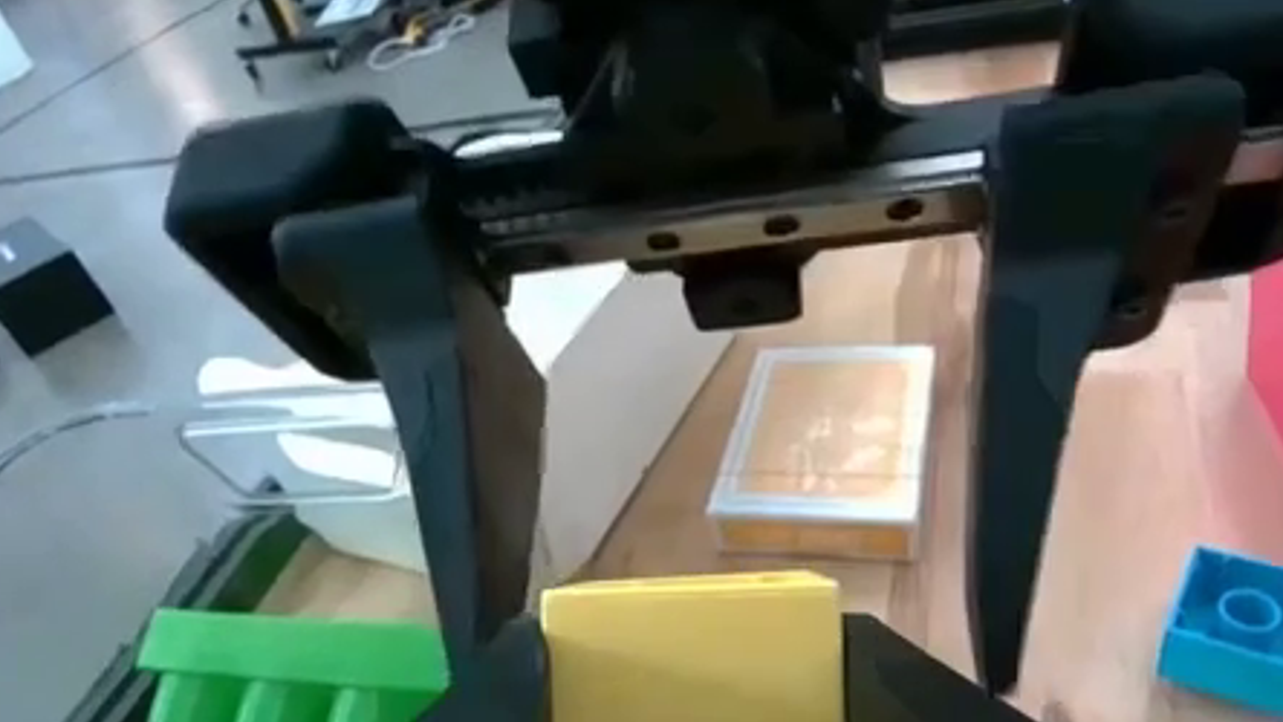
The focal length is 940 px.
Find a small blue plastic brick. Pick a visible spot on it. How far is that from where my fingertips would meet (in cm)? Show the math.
Where the fingertips would meet: pixel (696, 657), depth ≈ 11.0 cm
Small blue plastic brick: pixel (1252, 613), depth ≈ 23.4 cm
Ahead = object depth - fingertip depth = 23.4 - 11.0 = 12.4 cm
Right of the fingertips ≈ 15.2 cm
Down from the fingertips ≈ 1.1 cm
Straight-line distance = sqrt(ahead^2 + right^2 + down^2) = sqrt(12.4^2 + 15.2^2 + 1.1^2) = 19.6 cm
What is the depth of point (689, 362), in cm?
37.0
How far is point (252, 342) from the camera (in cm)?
233.5
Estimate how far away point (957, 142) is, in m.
0.148
